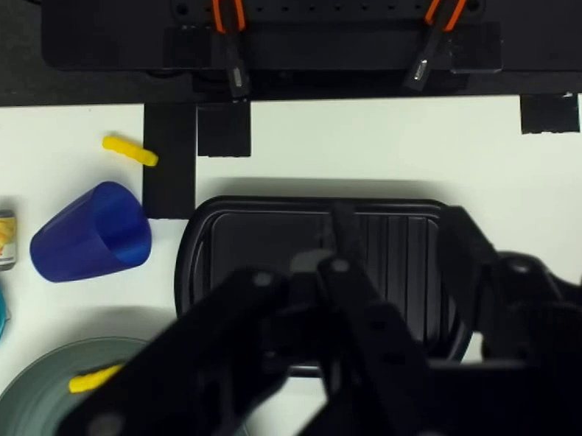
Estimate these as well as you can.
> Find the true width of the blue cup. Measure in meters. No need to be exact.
0.07 meters
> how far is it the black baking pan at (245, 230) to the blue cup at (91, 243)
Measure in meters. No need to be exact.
0.13 meters
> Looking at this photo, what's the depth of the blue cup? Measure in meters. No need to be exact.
0.44 meters
